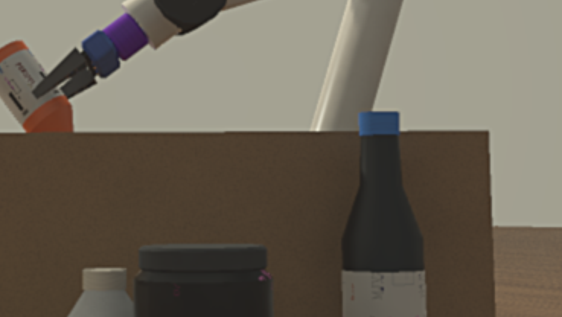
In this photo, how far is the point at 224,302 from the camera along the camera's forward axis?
658 millimetres

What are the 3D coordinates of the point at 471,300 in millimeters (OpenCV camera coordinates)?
(146, 109, 870)

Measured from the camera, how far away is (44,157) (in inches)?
32.53

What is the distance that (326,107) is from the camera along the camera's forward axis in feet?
4.67

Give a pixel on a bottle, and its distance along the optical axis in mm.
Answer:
[19, 87], 1293 mm

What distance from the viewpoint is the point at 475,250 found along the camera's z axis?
87.2 centimetres

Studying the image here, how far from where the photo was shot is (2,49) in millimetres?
1300

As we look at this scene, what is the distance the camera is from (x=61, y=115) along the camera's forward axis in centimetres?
129.9

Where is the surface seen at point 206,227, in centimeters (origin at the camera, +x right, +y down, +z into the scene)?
(-5.7, 5.3, 84.2)

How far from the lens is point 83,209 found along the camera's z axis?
82.9 cm

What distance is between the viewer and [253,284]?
670mm

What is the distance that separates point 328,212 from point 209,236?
94 mm
